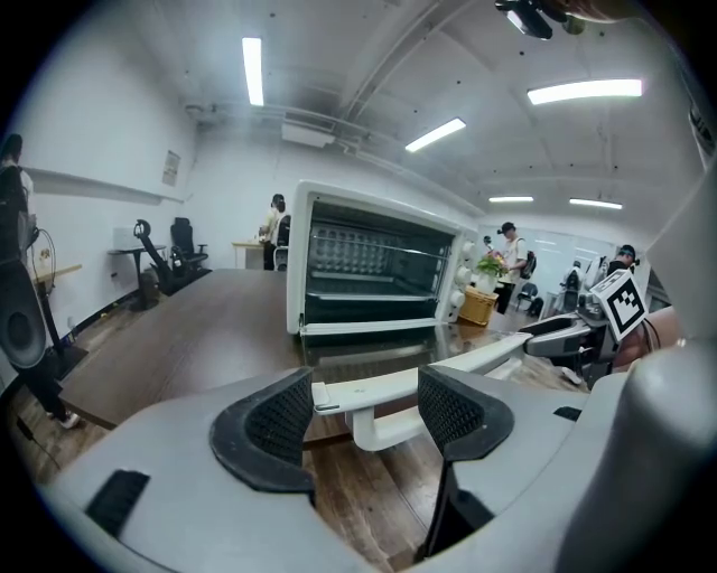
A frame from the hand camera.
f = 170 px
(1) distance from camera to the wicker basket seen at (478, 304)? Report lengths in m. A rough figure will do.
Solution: About 0.49 m from the camera.
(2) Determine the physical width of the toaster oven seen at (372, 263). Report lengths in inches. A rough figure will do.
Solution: Maybe 10 in.
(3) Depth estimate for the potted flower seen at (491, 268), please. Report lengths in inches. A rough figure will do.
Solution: 19 in.
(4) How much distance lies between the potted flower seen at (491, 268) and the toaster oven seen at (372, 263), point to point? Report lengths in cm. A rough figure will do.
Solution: Roughly 39 cm in a straight line.
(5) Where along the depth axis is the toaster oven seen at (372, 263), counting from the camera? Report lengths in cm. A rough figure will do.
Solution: Roughly 56 cm from the viewpoint.
